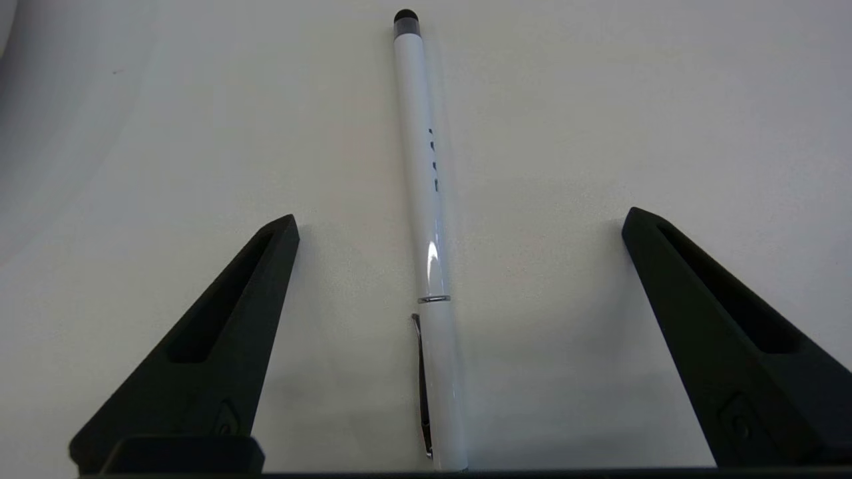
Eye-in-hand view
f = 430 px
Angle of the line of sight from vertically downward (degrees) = 11°
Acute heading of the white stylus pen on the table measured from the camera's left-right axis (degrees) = 85°
